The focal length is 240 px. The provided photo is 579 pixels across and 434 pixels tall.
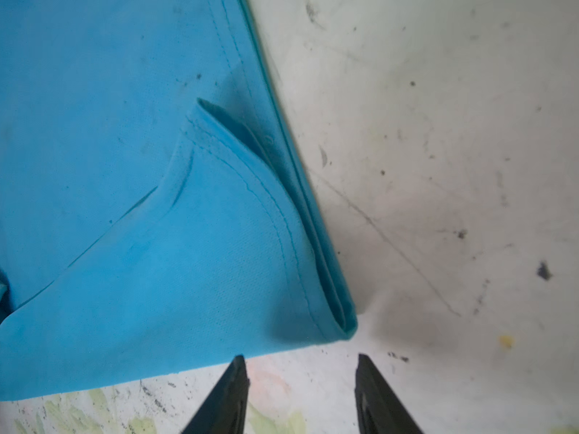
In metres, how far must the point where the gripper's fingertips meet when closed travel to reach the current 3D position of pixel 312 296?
0.028

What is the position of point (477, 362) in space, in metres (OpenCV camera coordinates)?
(0.071, 0.052, 0.086)

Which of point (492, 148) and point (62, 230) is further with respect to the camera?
point (62, 230)

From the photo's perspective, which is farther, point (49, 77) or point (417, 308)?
point (49, 77)

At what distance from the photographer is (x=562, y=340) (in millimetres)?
75

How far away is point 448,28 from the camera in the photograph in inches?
3.24

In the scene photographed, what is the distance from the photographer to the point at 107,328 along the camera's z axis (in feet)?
0.624

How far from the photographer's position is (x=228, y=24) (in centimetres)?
11.6

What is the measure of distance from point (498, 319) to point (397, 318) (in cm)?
3.5

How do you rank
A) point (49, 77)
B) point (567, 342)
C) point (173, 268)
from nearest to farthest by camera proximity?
point (567, 342)
point (173, 268)
point (49, 77)

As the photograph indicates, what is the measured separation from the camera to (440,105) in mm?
85

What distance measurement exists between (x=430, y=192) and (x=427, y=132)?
0.021 metres

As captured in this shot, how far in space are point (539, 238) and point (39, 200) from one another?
1.027 ft

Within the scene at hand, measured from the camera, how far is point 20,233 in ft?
0.753

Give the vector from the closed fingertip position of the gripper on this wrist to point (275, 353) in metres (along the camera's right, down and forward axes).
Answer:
(-0.011, 0.014, 0.036)

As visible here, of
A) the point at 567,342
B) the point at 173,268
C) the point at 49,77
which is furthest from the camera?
the point at 49,77

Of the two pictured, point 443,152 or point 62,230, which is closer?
point 443,152

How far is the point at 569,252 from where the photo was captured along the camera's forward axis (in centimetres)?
7.2

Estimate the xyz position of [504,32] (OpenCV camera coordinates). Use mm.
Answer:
(68, -54, 76)

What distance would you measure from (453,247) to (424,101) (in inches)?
2.01

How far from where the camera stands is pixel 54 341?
235 millimetres

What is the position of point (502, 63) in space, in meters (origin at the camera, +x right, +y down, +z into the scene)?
(0.068, -0.046, 0.077)

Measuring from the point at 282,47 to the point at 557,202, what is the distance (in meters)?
0.114

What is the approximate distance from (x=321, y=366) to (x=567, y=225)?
0.354 feet

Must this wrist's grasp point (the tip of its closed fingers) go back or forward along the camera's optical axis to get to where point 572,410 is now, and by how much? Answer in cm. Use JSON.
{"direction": "back", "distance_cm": 1.7}

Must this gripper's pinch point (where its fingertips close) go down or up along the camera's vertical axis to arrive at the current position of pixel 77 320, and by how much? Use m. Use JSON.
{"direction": "down", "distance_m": 0.026}

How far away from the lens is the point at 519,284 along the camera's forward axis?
7.9 centimetres
